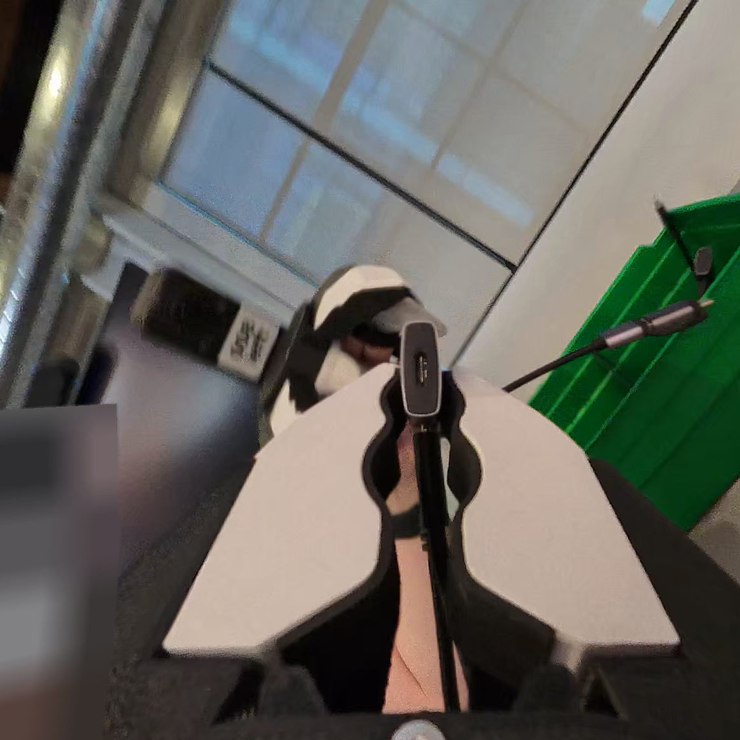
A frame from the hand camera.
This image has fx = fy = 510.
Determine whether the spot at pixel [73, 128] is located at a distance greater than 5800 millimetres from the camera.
Nope
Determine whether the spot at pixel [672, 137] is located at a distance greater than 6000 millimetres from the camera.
Nope
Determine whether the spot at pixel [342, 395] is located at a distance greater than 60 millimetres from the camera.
Yep
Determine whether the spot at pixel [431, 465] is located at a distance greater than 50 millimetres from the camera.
Yep
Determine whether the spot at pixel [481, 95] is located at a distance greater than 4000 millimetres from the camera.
Nope
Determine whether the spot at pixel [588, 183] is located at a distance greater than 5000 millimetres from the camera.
Nope
